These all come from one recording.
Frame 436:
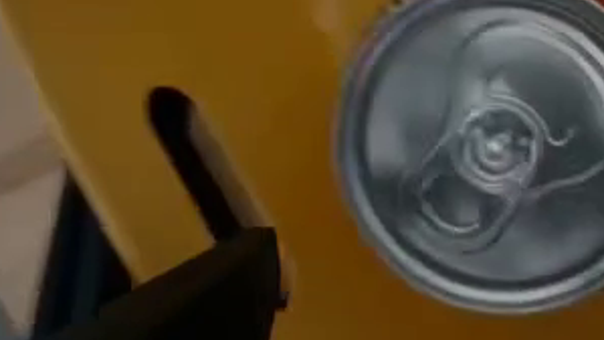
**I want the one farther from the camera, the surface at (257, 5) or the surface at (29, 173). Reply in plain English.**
As for the surface at (257, 5) and the surface at (29, 173), the farther away is the surface at (29, 173).

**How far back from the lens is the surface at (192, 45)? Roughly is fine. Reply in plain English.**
The camera is separated from the surface at (192, 45) by 19 cm.

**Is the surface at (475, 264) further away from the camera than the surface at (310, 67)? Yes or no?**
No

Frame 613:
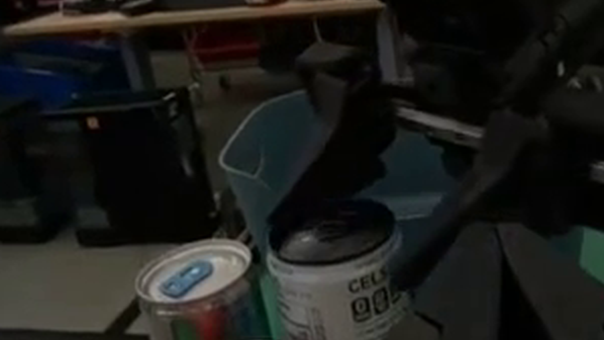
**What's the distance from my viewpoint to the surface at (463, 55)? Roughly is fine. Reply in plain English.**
Judging by eye, the surface at (463, 55) is 29 cm from the camera.

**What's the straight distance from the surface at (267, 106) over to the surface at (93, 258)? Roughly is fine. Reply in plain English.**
distance from the surface at (267, 106) to the surface at (93, 258) is roughly 216 cm

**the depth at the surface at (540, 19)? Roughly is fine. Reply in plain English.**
Along the camera's viewing axis, the surface at (540, 19) is 29 cm out.

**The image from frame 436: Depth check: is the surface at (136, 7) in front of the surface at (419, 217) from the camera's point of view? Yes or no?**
No

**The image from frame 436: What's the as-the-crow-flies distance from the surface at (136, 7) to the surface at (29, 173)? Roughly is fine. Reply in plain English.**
The vector from the surface at (136, 7) to the surface at (29, 173) has a length of 16 cm.

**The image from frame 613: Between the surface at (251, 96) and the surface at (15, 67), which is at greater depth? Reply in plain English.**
For the surface at (251, 96) versus the surface at (15, 67), the deeper object is the surface at (251, 96).

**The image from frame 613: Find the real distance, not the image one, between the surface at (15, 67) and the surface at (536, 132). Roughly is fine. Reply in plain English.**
A straight line from the surface at (15, 67) to the surface at (536, 132) would be 322 cm long.

